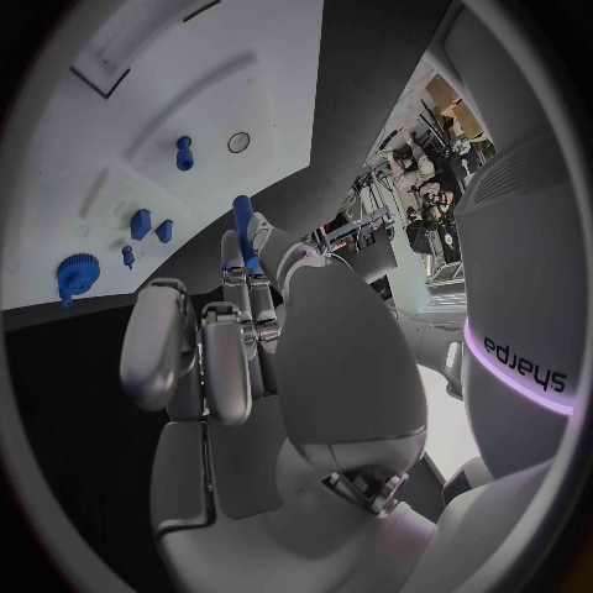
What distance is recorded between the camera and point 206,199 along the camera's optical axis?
7.19 inches

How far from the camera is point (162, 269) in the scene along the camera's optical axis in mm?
273

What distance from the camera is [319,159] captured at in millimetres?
236

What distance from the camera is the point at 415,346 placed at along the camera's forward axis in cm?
33.5

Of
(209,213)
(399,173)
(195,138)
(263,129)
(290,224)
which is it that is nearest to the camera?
(195,138)

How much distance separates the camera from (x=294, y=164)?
21.3cm

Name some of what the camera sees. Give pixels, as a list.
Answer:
- blue peg (243, 219)

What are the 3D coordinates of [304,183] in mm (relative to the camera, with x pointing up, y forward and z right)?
(171, 289, 23)

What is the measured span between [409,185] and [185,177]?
293.3cm

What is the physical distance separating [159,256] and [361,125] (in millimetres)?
356

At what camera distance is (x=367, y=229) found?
1436 millimetres

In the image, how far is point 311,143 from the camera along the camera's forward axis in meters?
0.193

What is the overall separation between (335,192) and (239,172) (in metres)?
0.293

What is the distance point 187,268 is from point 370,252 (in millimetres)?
1465

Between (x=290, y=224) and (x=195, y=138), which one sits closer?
(x=195, y=138)

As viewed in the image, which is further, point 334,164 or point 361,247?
point 361,247

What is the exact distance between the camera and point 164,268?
27.6 centimetres

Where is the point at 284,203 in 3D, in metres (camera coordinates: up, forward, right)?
(0.156, 0.331, -0.016)
